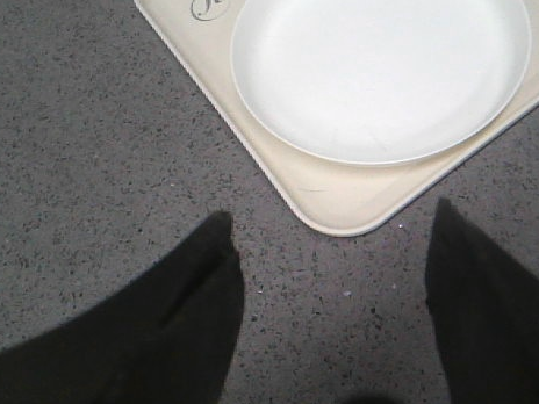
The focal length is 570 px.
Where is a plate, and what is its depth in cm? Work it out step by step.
Location: (382, 43)
Endpoints: (231, 47), (530, 47)
Span in the image = 530 − 231 = 299 px
Physical span ≈ 18.1 cm
Depth = focal length × physical span / span in the image = 570 × 18.1 / 299 = 34.5 cm
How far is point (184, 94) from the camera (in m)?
0.369
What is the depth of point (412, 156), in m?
0.311
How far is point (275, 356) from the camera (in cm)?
27.6
